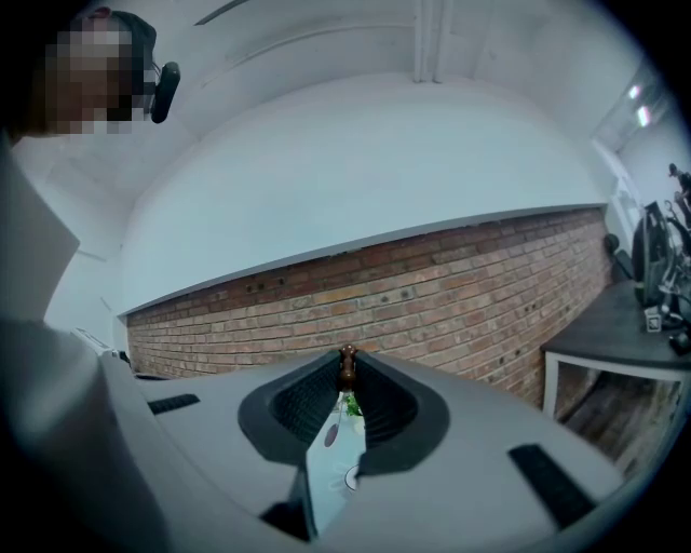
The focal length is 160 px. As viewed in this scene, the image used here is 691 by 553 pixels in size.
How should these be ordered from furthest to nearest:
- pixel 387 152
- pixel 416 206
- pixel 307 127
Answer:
pixel 307 127, pixel 387 152, pixel 416 206

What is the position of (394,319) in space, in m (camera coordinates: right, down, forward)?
(0.193, 0.180, 0.623)

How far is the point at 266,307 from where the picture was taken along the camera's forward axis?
717mm

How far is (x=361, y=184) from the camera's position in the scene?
0.615m

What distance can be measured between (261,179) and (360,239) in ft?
2.044

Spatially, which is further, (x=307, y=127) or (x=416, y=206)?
(x=307, y=127)

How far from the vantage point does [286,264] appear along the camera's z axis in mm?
666

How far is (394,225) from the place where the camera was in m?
0.557

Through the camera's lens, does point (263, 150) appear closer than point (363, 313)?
No

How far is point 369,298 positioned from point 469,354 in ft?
1.596

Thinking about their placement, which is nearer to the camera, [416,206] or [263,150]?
[416,206]

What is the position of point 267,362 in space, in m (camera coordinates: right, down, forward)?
(-0.367, 0.411, 0.660)

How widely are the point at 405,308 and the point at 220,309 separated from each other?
93.8cm

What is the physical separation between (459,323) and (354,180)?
2.400 ft

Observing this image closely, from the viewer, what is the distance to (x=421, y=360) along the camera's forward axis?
569 millimetres

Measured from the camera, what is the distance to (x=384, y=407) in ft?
0.231

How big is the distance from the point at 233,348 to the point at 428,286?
977 millimetres

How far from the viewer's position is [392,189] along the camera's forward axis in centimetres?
58.9

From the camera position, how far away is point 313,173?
0.668m

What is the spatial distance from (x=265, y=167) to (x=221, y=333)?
926 millimetres

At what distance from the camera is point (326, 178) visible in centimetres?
64.9

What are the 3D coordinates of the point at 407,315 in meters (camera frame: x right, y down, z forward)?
(0.245, 0.167, 0.617)

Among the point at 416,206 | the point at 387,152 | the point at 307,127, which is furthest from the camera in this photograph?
the point at 307,127
